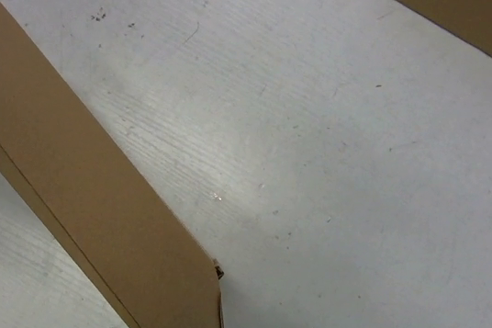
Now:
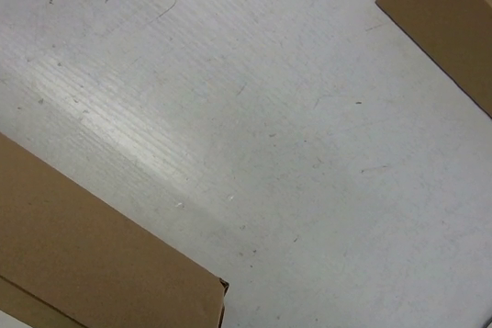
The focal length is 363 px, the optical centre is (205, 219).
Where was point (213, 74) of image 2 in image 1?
[236, 81]
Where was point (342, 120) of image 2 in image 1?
[363, 104]
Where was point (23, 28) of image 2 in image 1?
[80, 69]
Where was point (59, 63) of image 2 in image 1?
[108, 92]
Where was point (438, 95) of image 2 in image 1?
[464, 66]
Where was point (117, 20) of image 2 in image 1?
[151, 50]
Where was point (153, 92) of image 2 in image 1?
[186, 103]
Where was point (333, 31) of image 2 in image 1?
[344, 26]
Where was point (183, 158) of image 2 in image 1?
[215, 156]
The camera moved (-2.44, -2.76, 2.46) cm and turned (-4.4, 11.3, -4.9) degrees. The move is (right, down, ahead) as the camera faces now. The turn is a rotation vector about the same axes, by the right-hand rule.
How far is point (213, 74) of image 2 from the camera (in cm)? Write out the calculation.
Same point in image 1: (236, 81)
Lens distortion: small
Without the rotation = (236, 81) rotated by (4.4, -11.3, 4.9) degrees = (177, 48)
Disparity in x = 177 - 213 = -36 px
Pixels from centre = 177 - 205 = -28 px
Depth = (focal length × move right - pixels from centre × move ahead) / disparity = (363 × (-2.44) - (-28) × 2.46) / (-36) = (-885.72 - (-68.88)) / (-36) = -816.84 / (-36) = 22.7 cm
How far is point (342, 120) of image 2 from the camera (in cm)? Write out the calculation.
Same point in image 1: (363, 104)
Lens distortion: small
Without the rotation = (363, 104) rotated by (4.4, -11.3, 4.9) degrees = (296, 92)
Disparity in x = 296 - 342 = -46 px
Pixels from centre = 296 - 205 = 91 px
Depth = (focal length × move right - pixels from centre × move ahead) / disparity = (363 × (-2.44) - 91 × 2.46) / (-46) = (-885.72 - 223.86) / (-46) = -1109.58 / (-46) = 24.1 cm
